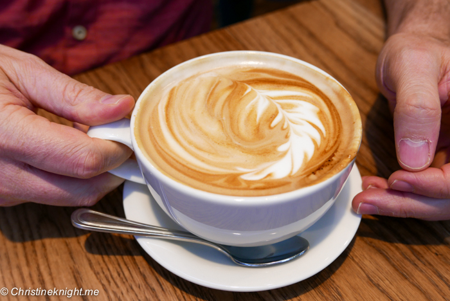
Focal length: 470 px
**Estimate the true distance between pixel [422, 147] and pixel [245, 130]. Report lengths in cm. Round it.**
10

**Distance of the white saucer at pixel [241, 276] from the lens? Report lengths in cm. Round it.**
25

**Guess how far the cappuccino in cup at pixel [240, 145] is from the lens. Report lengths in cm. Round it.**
26

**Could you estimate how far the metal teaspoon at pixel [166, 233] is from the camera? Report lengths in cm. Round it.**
27

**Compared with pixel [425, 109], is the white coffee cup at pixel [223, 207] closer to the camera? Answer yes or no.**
Yes

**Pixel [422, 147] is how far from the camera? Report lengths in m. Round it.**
0.28

